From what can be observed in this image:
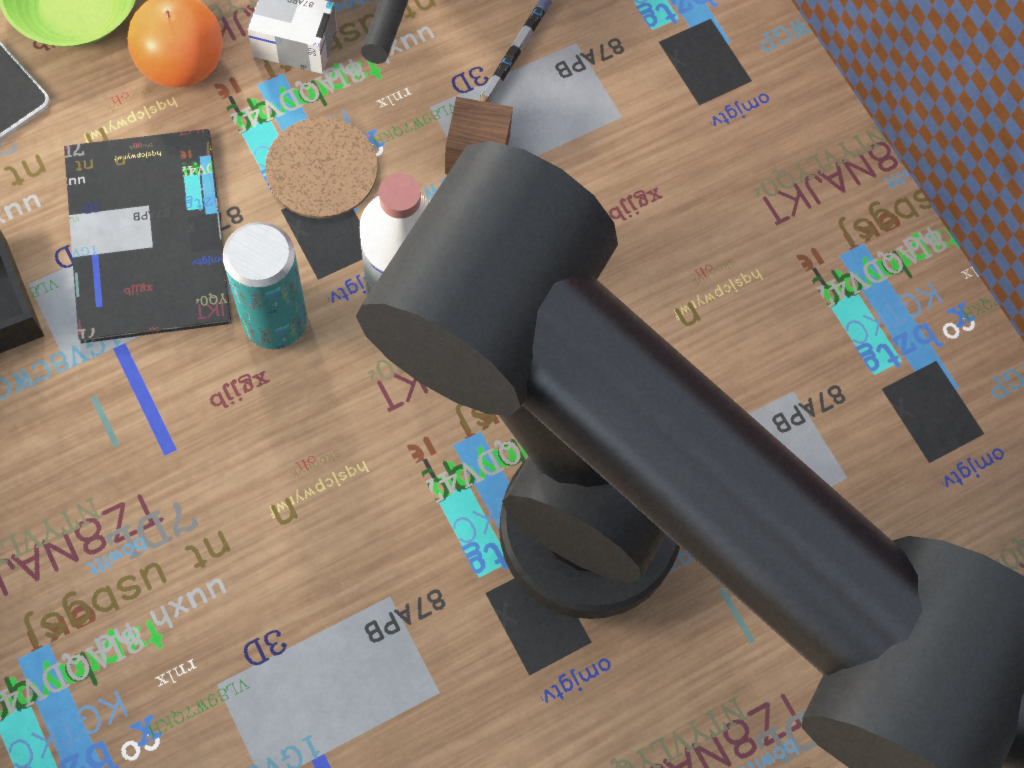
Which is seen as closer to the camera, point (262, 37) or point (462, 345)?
point (462, 345)

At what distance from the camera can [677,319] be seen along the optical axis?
1292mm

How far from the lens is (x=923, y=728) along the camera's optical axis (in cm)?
81.2

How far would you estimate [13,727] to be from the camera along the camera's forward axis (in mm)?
1152

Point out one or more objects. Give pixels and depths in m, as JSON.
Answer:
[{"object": "can", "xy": [266, 284], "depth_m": 1.143}, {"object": "book", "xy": [145, 236], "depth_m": 1.283}]

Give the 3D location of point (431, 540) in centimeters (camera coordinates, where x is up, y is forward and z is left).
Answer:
(-12.3, 121.7, 6.3)

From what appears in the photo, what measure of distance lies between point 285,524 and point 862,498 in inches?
18.10

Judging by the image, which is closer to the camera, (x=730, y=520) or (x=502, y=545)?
(x=730, y=520)

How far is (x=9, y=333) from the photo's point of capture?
1.229m

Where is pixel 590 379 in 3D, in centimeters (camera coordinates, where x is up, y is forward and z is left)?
(0.2, 85.0, -4.3)

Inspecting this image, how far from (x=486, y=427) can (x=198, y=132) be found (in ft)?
1.168

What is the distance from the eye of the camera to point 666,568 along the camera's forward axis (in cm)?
118.3

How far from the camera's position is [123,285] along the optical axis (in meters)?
1.267

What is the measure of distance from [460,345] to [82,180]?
1.930 feet

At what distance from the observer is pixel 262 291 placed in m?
1.151

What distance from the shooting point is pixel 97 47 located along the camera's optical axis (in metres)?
1.353

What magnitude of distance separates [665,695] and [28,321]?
0.576 meters

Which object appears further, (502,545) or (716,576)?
(502,545)
